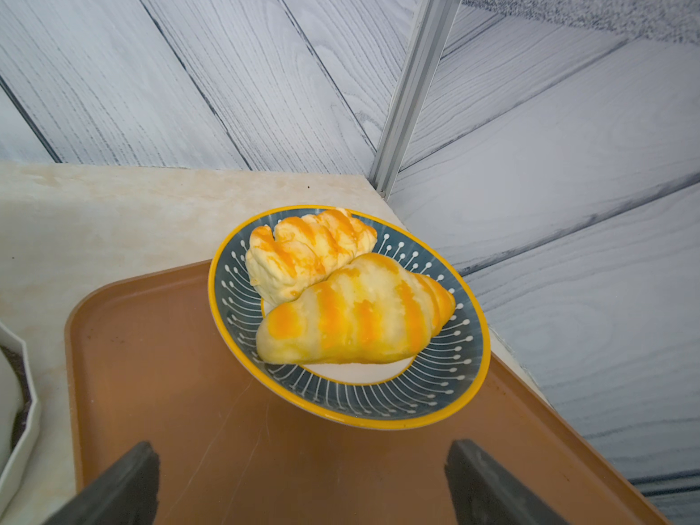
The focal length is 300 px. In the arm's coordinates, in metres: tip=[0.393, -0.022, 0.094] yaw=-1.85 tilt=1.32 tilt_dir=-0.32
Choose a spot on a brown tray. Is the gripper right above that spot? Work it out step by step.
Brown tray: at (184, 383)
Where the gripper would land: (281, 515)
Offset right in the picture ≈ -0.063 m
Offset up in the picture ≈ 0.058 m
Picture right, in the arm's axes = (cos(yaw), sin(yaw)) = (cos(-1.85), sin(-1.85)) = (-0.276, -0.961)
Picture up, in the arm's axes = (-sin(yaw), cos(yaw)) = (0.961, -0.276)
Move = offset right * picture right + offset up * picture up = -0.063 * (-0.276, -0.961) + 0.058 * (0.961, -0.276) = (0.073, 0.045) m
New position = tip + move = (0.393, -0.022) + (0.073, 0.045) = (0.466, 0.023) m
Length of the move = sqrt(0.073^2 + 0.045^2) = 0.086 m
Lined up (within 0.02 m)? 0.086 >= 0.02, so no
